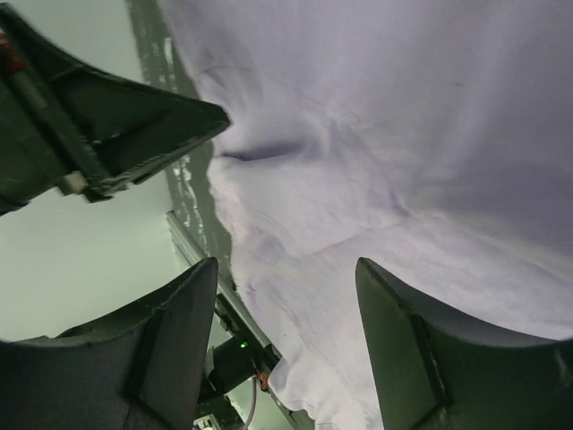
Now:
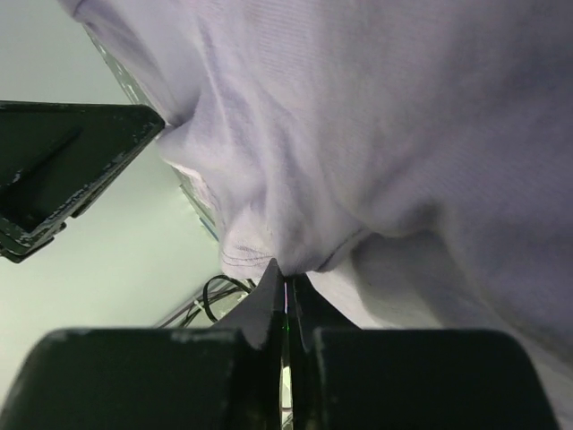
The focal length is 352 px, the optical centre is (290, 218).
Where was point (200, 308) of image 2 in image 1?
hidden
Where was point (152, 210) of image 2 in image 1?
[137, 230]
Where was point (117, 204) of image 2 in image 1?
[109, 217]
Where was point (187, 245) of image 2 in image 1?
[155, 270]
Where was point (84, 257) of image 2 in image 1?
[62, 261]
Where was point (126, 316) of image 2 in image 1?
hidden
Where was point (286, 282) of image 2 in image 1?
on the gripper
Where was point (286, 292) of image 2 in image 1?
on the gripper
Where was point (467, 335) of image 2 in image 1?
on the gripper
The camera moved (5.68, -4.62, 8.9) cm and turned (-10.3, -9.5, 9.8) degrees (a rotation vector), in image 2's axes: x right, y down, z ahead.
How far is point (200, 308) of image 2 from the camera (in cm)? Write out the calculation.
Same point in image 1: hidden, so can't triangulate
Depth by eye ≈ 79.4 cm
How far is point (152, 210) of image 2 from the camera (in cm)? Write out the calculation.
Same point in image 1: (137, 230)
Lens distortion: small
With the camera's turn undone = (137, 230) rotated by (10.3, 9.5, -9.8) degrees = (200, 187)
Disparity in x = 200 - 152 = 48 px
Pixels from centre = 200 - 290 = -90 px
Depth = (focal length · move right - pixels from centre · move ahead) / disparity = (352 · 5.68 - (-90) · 8.9) / 48 = (1999.36 - (-801)) / 48 = 2800.36 / 48 = 58.3 cm
